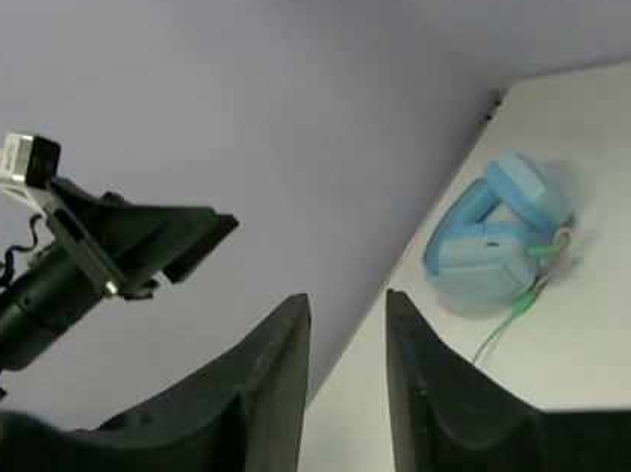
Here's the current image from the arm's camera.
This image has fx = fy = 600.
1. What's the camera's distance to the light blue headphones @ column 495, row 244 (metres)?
about 0.581 m
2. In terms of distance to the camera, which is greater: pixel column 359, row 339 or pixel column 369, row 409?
pixel column 359, row 339
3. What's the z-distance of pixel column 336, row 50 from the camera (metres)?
about 0.881 m
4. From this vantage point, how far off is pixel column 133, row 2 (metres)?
about 0.789 m
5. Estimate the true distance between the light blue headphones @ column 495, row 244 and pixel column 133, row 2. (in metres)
about 0.558 m
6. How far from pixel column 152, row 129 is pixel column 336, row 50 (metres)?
about 0.289 m
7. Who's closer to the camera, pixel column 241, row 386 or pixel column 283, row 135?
pixel column 241, row 386
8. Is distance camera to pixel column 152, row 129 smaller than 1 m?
yes
